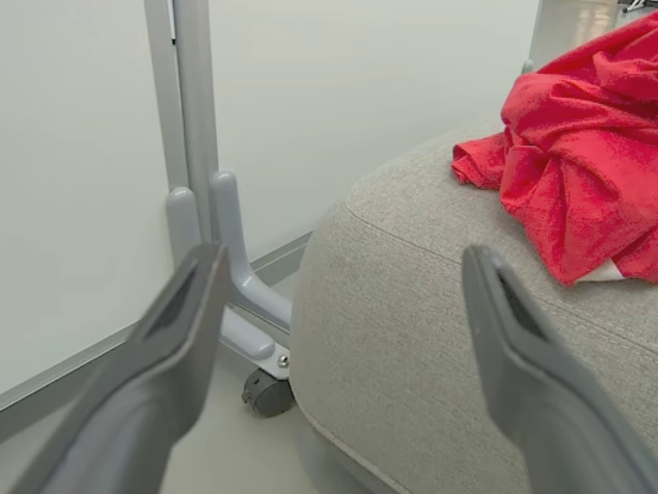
Which is farther away in this picture, the surface at [513, 418] or the surface at [564, 309]?
Answer: surface at [564, 309]
what depth is the surface at [579, 197] at
In cm, please. Round it. Number only.
Answer: 36
What depth would a depth sensor at the camera report for the surface at [61, 491]? In cm, please. Round it. Number only.
Answer: 6
How far is it from the surface at [564, 309] over to the surface at [6, 450]? In cm, please. Round it. Number only.
Answer: 61
Does the surface at [6, 450] fall at a range of less than 200 centimeters from the camera? Answer yes or no.
Answer: yes
Need depth of the surface at [194, 343] from the camera. In cm, please. Round it. Number only.
Answer: 8
Could you work out the distance between the surface at [61, 491] and the surface at [463, 389]? In cm, please. Round it. Number only.
Answer: 37
